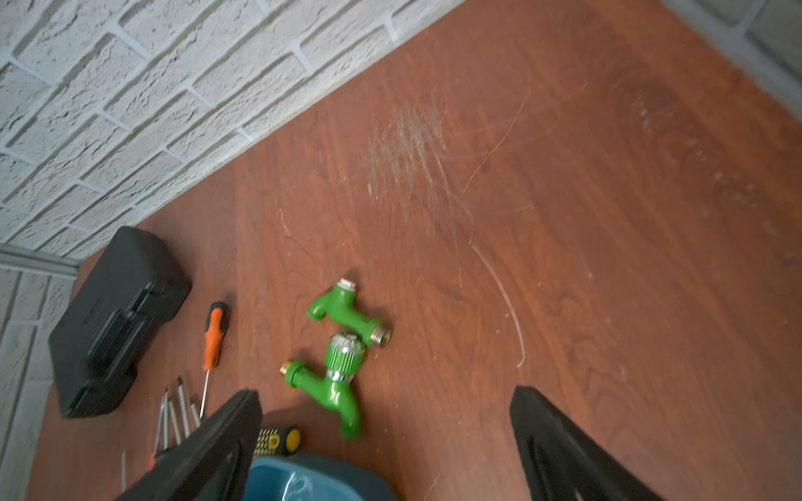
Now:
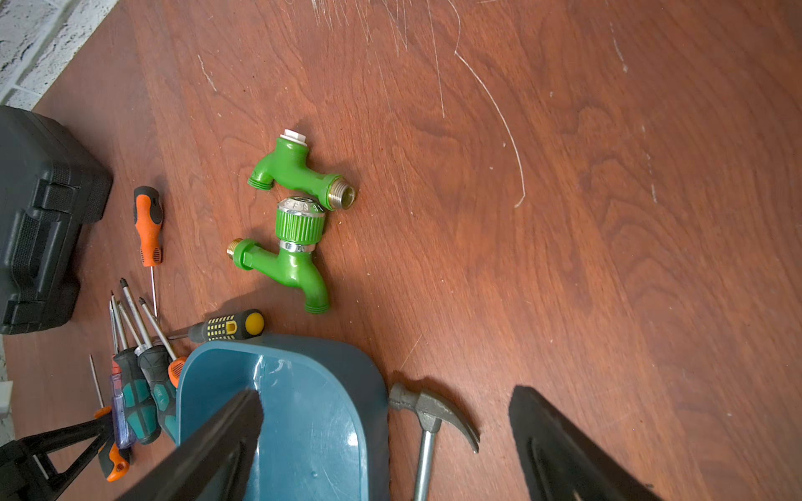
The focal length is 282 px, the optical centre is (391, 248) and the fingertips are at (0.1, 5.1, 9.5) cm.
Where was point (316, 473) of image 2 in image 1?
out of view
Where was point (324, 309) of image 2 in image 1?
[356, 436]
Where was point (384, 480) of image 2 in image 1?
out of view
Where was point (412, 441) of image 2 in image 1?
out of view
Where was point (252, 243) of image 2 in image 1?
[302, 365]
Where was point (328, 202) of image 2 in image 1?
[370, 342]
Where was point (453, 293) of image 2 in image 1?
[468, 436]
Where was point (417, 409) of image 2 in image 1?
out of view
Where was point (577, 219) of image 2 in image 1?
[567, 385]
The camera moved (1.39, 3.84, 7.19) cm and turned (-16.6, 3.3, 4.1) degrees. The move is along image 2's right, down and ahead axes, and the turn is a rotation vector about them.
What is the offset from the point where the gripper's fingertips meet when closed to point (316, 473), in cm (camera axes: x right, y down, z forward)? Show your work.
Same point in image 1: out of view, so can't triangulate
Depth by eye ≈ 23.9 cm
Right of the camera ≈ -6.4 cm
Down from the camera ≈ 17.9 cm
From the fingertips = (right, down, depth) - fingertips = (-6.4, 17.9, 23.9) - (0.1, 5.1, 9.5) = (-6.5, 12.8, 14.4) cm
If I closed now, would that point be between the fingertips? no
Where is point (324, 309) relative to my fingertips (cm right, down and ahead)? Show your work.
Same point in image 1: (356, 436)
Lens distortion: small
With the camera's turn undone = (356, 436) rotated by (16.6, -3.3, -4.1) degrees = (354, 338)
Parallax in x = 354 - 324 = 30 px
Pixels from centre = 354 - 391 = -37 px
Depth = (focal length · move right - pixels from centre · move ahead) / parallax = (282 · 1.39 - (-37) · 7.19) / 30 = (391.98 - (-266.03)) / 30 = 658.01 / 30 = 21.9 cm
Right of the camera ≈ -5.2 cm
Down from the camera ≈ 4.5 cm
From the fingertips = (right, down, depth) - fingertips = (-5.2, 4.5, 21.9) - (0.1, 5.1, 9.5) = (-5.3, -0.6, 12.4) cm
If I closed now, would that point be between the fingertips? no
